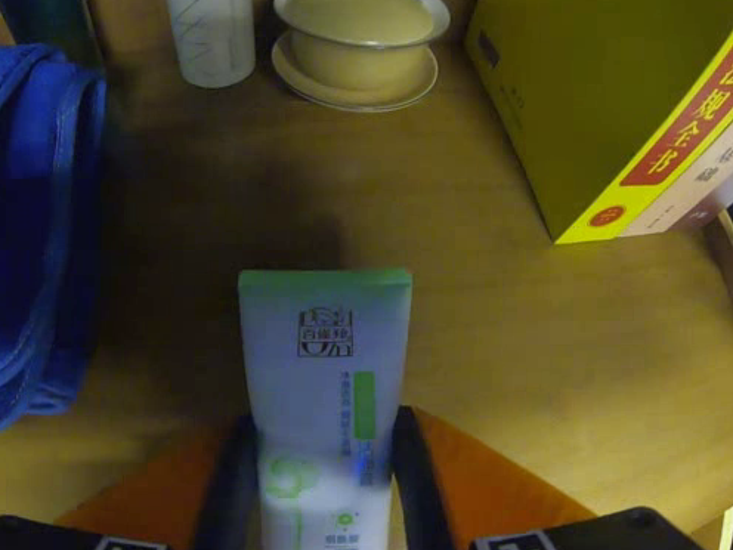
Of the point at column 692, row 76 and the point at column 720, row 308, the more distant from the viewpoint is the point at column 720, row 308.
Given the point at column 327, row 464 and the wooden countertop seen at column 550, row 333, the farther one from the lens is the wooden countertop seen at column 550, row 333.
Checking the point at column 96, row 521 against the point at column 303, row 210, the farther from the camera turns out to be the point at column 303, row 210.
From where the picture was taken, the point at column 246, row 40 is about 223 millimeters away.
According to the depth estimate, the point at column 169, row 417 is 160 millimeters from the camera.
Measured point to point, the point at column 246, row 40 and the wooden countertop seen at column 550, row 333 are 223 millimeters apart.
